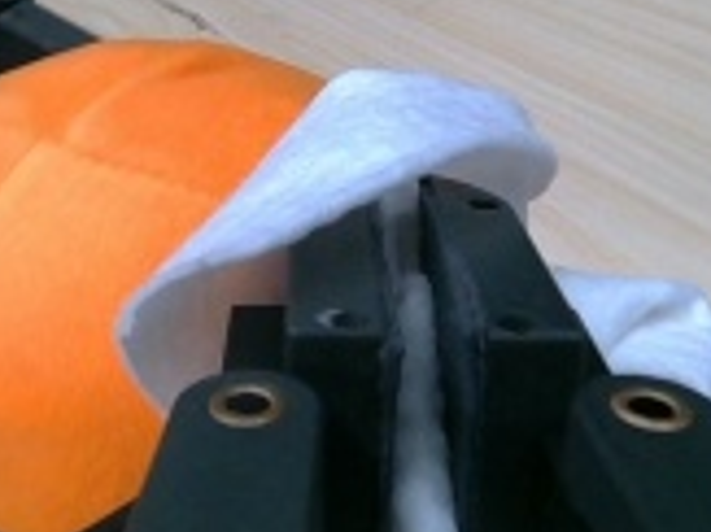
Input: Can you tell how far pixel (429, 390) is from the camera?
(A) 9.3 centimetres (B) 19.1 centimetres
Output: (A)
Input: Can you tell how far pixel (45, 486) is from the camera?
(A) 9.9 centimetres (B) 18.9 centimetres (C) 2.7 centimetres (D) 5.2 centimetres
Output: (A)
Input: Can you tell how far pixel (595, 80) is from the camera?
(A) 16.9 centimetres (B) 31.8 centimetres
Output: (B)
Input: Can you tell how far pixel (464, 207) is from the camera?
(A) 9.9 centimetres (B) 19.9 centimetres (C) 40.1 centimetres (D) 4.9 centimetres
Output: (A)
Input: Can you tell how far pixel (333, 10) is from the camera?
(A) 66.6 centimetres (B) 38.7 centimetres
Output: (B)
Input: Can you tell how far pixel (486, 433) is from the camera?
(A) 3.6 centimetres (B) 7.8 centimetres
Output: (B)
